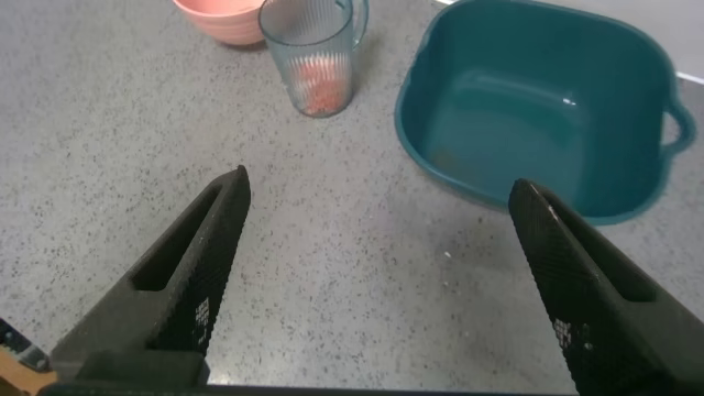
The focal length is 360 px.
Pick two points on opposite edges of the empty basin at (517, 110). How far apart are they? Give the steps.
True span ≈ 22.3 cm
Edge pixels: (403, 81), (693, 141)
Span in pixels = sqrt((693 - 403)^2 + (141 - 81)^2) = 296 px
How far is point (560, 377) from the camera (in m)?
0.271
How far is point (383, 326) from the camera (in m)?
0.298
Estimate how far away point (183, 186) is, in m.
0.370
